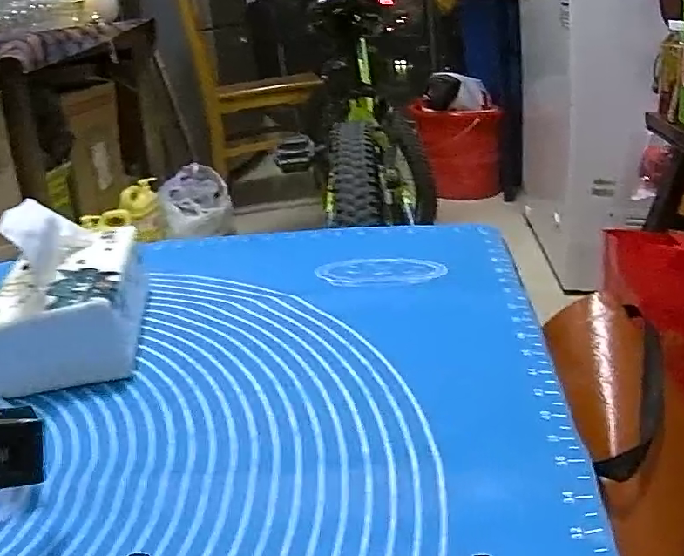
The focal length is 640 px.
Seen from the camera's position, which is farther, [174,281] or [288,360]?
[174,281]

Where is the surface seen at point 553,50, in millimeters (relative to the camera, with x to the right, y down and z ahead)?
(482, -543, 1399)

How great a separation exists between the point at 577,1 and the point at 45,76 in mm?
1165

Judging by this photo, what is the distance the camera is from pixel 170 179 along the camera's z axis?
1945mm

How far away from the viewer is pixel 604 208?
134.5 cm

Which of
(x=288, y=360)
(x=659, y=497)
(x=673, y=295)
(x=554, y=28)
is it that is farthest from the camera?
(x=554, y=28)

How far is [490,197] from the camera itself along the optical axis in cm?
213.0

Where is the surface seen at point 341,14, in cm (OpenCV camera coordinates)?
(0.2, -40.1, 92.9)

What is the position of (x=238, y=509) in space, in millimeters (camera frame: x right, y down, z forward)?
(-41, 91, 246)

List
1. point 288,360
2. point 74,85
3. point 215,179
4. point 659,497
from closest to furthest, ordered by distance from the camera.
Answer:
point 288,360
point 659,497
point 74,85
point 215,179

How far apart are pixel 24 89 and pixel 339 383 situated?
1.220 m

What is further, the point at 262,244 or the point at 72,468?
the point at 262,244

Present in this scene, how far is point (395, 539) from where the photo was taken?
225 mm

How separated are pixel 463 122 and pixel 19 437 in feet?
6.486

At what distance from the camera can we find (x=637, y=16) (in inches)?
45.24

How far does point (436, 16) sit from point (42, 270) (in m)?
2.461

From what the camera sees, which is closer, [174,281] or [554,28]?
[174,281]

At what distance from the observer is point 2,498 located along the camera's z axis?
10.25 inches

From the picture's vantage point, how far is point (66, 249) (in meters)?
0.377

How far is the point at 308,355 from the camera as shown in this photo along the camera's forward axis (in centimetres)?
35.8

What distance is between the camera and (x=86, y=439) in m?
0.299

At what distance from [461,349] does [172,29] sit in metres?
1.922

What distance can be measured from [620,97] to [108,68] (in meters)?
1.299
